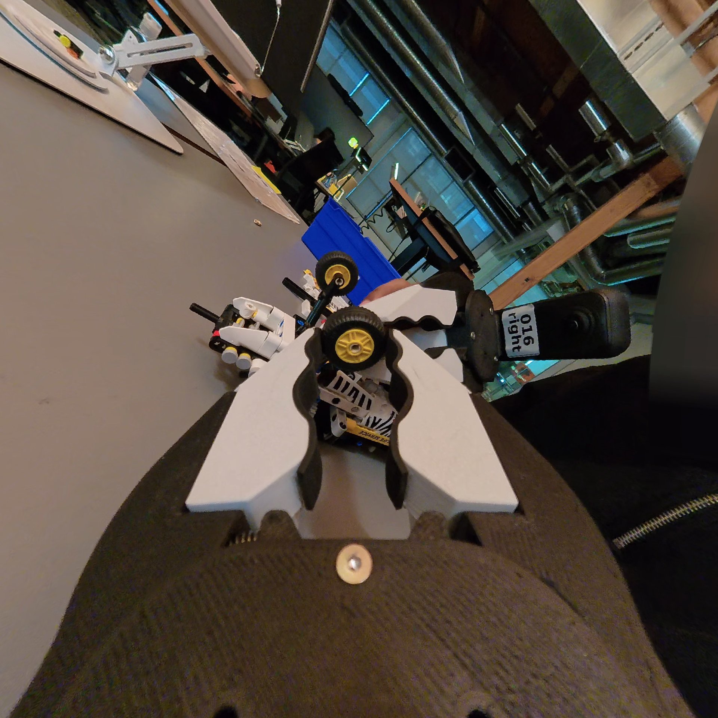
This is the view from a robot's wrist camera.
In this image, the depth of point (37, 606) is roughly 0.08 metres.
Depth-wise, of the matte grey tabletop near (97, 272) and point (221, 101), the nearer is the matte grey tabletop near (97, 272).
Of point (246, 357) and point (395, 165), nearest the camera position is point (246, 357).
